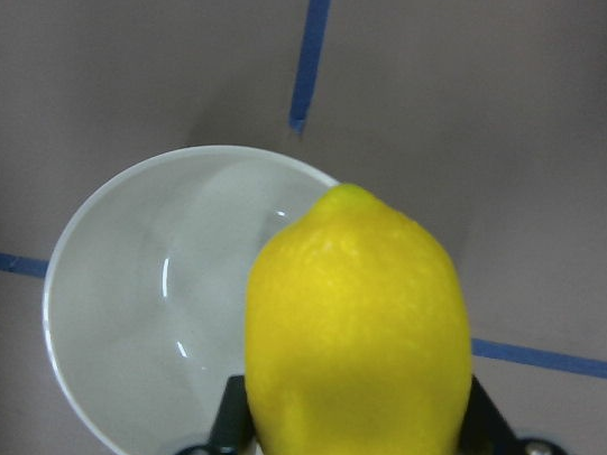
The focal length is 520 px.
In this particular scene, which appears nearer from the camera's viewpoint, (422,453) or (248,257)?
(422,453)

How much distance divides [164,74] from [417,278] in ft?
0.603

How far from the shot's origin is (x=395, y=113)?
0.839 ft

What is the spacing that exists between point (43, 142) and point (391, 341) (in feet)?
0.731

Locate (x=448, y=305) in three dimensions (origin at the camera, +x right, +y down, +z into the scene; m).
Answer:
(0.037, 0.020, 0.132)

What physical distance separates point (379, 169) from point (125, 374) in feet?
0.515

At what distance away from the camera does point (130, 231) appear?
243mm

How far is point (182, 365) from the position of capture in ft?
0.891

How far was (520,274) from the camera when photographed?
27.2 centimetres

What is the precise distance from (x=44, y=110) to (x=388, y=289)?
219mm

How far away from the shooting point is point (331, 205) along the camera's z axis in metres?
0.143

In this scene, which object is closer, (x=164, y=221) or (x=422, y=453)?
(x=422, y=453)

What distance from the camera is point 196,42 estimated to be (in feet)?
0.829

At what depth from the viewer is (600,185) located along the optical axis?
0.259m

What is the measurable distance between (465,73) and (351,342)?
0.571ft

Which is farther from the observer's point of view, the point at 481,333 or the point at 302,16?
the point at 481,333

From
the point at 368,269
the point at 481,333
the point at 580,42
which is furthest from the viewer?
the point at 481,333

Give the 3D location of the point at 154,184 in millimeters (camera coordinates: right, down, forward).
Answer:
(-63, -18, 220)

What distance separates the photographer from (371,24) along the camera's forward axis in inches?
9.69

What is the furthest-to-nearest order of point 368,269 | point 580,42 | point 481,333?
point 481,333
point 580,42
point 368,269

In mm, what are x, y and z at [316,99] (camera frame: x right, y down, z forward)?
(7, -63, 256)

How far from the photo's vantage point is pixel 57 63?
25.9cm

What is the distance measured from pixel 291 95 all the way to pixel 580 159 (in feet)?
0.483
